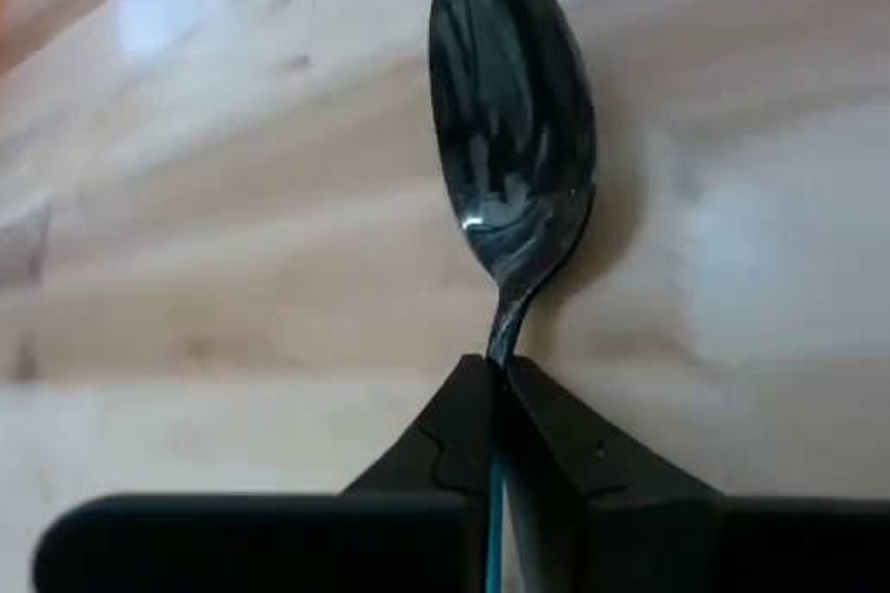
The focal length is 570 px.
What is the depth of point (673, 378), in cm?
9.6
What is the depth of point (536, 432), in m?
0.075
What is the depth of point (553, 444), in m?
0.070
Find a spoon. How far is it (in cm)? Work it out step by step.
Position in the image: (508, 133)
Opposite edges: (445, 175), (596, 147)
Size in the image = sqrt((596 - 445)^2 + (175 - 147)^2) = 154 px
Physical size: about 2.9 cm
Distance from the camera = focal length * physical size / size in the image = 570 * 2.9 / 154 = 10.7 cm
